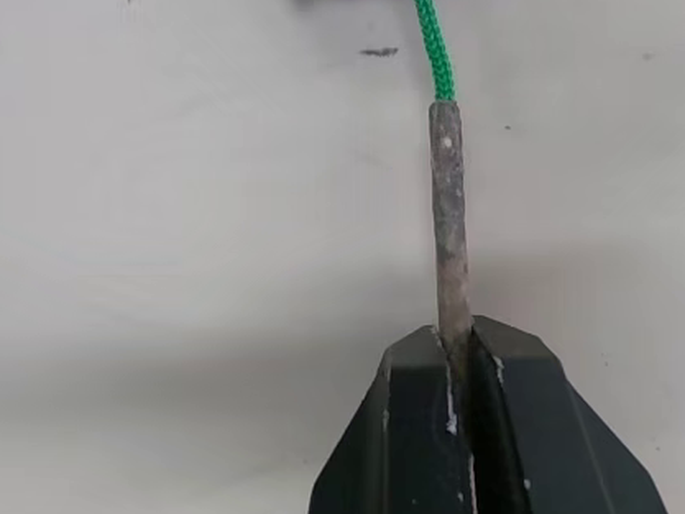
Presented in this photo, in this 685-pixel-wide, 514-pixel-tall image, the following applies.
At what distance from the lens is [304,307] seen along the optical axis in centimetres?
10.3

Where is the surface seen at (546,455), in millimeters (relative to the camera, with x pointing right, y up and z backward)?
(21, -20, -63)

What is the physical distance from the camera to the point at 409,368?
2.90 inches

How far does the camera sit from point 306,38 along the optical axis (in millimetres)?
111

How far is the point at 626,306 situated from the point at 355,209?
0.046 m

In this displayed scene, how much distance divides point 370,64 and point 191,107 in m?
0.031

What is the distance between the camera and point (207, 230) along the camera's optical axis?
0.108 meters

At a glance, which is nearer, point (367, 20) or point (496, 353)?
point (496, 353)

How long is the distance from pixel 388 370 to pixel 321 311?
2.9 centimetres

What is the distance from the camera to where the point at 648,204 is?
10.2 centimetres

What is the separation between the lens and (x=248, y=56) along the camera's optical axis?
0.111 m

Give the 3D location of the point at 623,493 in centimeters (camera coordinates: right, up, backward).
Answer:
(2.8, -2.4, -6.1)

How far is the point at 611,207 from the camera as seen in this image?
0.102m

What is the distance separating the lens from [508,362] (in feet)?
0.248

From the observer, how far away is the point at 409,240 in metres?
0.102

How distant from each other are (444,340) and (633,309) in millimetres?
31

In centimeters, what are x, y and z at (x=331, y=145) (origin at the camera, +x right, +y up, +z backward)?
(-0.2, 1.8, -10.7)

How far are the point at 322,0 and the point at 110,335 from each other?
0.216 feet
